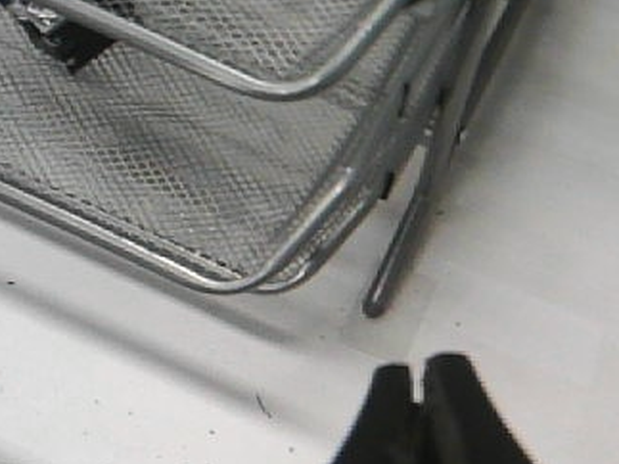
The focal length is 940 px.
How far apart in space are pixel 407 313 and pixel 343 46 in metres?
0.17

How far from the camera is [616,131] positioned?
0.44m

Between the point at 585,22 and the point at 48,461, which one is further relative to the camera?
the point at 585,22

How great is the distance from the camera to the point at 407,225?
1.331 ft

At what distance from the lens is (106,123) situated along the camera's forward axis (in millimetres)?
425

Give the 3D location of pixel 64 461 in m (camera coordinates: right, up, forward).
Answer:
(-0.092, -0.086, 0.379)

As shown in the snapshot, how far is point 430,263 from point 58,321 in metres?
0.15

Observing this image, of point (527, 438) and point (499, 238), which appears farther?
point (499, 238)

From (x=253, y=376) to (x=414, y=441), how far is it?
305mm

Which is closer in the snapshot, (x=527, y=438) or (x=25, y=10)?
(x=25, y=10)

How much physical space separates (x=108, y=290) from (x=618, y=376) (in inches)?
8.49

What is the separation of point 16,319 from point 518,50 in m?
0.26

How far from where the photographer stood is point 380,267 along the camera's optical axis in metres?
0.40

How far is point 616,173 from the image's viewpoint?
42.9 centimetres

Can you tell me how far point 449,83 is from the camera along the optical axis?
1.155 ft

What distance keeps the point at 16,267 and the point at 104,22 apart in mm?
172

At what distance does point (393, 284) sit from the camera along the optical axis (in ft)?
1.31

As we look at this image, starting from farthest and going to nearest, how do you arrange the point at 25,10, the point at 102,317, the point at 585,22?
the point at 585,22
the point at 102,317
the point at 25,10

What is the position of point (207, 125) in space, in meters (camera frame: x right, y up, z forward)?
(-0.045, 0.048, 0.428)

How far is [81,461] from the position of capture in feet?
1.25

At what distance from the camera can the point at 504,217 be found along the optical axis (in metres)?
0.42

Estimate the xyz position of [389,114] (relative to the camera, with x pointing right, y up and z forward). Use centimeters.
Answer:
(2.5, 3.7, 29.3)

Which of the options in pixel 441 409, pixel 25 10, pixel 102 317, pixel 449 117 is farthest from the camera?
pixel 102 317
